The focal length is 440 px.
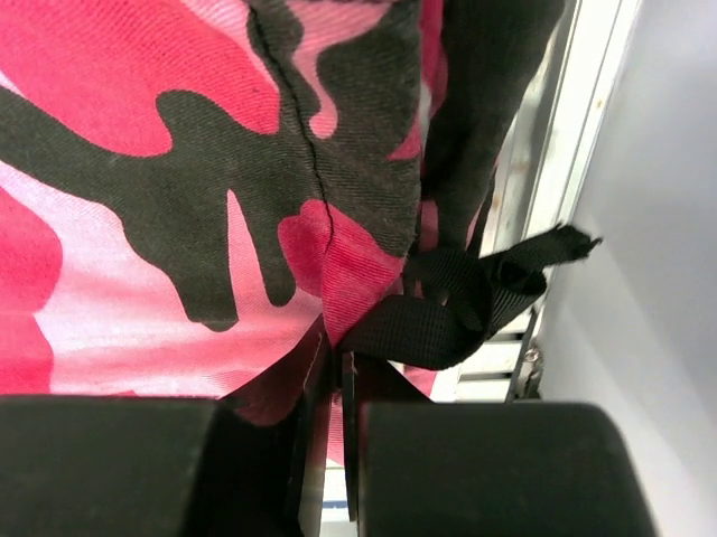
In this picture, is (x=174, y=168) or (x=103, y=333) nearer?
(x=174, y=168)

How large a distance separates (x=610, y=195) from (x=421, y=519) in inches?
5.77

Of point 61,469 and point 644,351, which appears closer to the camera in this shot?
point 61,469

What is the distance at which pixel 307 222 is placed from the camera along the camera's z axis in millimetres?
123

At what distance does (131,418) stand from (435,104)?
98 mm

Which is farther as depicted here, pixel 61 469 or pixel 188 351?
pixel 188 351

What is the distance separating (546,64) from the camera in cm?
11.6

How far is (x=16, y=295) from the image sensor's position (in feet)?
0.459

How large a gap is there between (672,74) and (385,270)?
8.9cm

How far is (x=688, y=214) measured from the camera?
0.119 m

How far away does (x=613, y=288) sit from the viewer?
6.07 inches

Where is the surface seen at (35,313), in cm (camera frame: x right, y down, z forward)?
(-11.0, 1.3, 14.7)

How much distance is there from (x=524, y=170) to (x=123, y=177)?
118 millimetres

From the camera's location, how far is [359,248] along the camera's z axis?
0.115 meters

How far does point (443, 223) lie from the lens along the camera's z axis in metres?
0.125

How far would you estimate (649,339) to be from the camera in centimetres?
14.2

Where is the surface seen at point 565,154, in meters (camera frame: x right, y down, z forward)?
(0.064, -0.037, 0.134)

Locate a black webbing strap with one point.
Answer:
[448,308]
